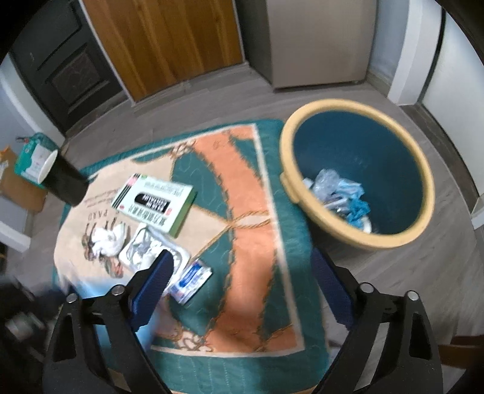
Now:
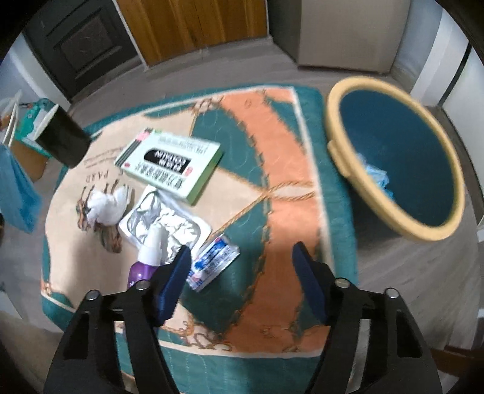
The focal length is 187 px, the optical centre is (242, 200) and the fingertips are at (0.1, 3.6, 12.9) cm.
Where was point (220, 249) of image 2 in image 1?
[197, 270]
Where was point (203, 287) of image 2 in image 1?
[186, 301]
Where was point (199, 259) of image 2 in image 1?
[181, 279]
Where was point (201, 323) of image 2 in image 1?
[187, 329]
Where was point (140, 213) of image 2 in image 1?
[135, 245]
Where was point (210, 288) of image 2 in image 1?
[192, 301]
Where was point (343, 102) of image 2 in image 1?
[298, 131]
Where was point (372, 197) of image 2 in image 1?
[318, 217]
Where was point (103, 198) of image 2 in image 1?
[105, 234]
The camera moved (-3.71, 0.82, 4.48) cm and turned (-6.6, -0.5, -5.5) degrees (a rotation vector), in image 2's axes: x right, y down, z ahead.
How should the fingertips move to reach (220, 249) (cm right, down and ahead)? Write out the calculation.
Same point in image 1: (197, 270)
Lens distortion: too large to triangulate
Estimated depth: about 16.3 cm
Right of the camera: about -2.0 cm
Down from the camera: about 4.4 cm
From the fingertips = (right, down, depth) - fingertips = (-2.0, 4.4, 16.3) - (0.1, 3.6, 12.9) = (-2.1, 0.8, 3.4) cm
Between the fingers? no
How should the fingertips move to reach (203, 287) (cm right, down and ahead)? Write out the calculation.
Same point in image 1: (186, 301)
Lens distortion: too large to triangulate
Estimated depth: about 15.5 cm
Right of the camera: about -3.5 cm
Down from the camera: about 8.0 cm
From the fingertips = (right, down, depth) - fingertips = (-3.5, 8.0, 15.5) - (0.1, 3.6, 12.9) = (-3.6, 4.4, 2.6) cm
Between the fingers? no
